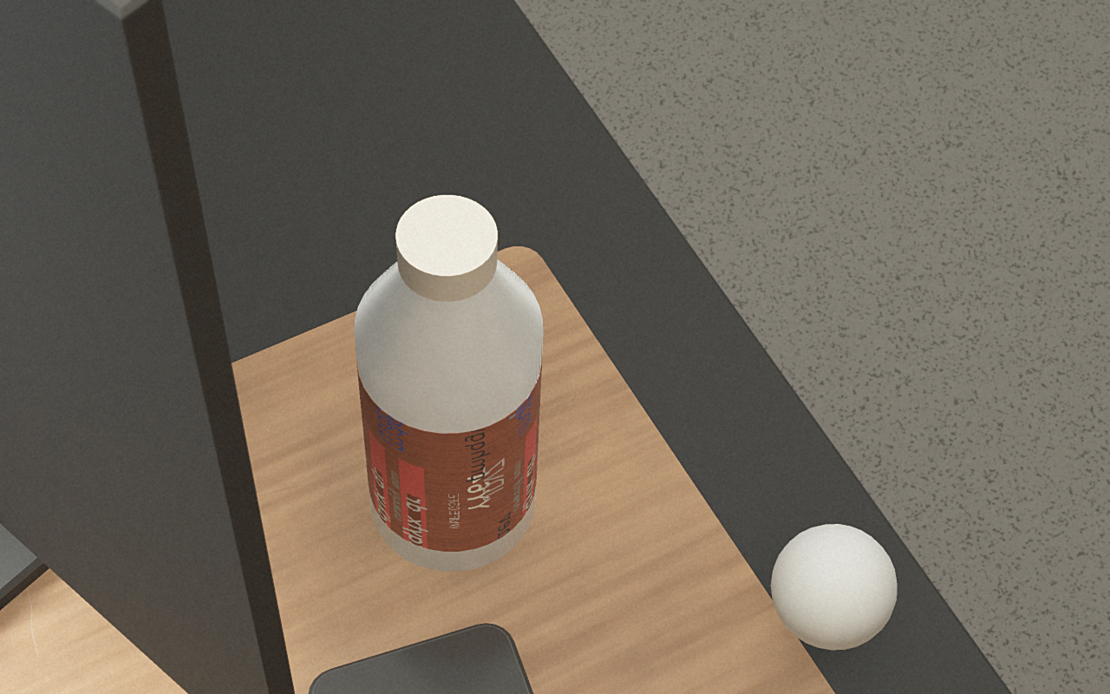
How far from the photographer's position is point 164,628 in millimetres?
539

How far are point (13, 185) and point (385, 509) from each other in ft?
0.996

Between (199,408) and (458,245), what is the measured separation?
0.619 ft

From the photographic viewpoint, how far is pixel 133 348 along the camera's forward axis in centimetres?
39.7

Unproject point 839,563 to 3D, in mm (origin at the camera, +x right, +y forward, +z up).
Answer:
(94, 644, -72)

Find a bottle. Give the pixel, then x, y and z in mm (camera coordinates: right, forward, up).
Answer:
(450, 390), at (-32, 593, -13)

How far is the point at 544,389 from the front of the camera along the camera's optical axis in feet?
2.394

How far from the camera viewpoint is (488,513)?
65.7 centimetres

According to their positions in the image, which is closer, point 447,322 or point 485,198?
point 447,322

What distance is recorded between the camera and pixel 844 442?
5.593 feet

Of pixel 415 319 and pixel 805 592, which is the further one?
pixel 805 592

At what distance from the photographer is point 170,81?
0.316m

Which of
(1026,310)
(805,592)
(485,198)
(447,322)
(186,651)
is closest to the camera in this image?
(186,651)

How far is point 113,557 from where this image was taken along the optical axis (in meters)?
0.527

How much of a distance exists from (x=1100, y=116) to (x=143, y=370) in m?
1.666

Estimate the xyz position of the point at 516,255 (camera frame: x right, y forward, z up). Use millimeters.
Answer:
(-15, 765, 36)

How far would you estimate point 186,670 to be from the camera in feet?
1.817

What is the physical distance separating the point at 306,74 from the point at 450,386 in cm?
26.7
